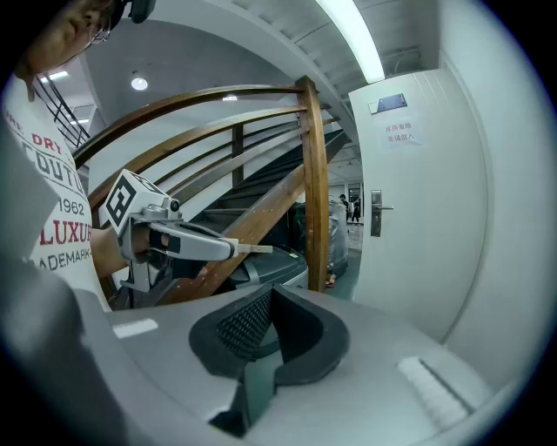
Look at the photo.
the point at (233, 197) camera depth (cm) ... 148.1
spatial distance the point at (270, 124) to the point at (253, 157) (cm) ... 256.1
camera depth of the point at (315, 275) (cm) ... 114.6
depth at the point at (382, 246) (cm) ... 82.2
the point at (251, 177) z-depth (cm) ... 204.2
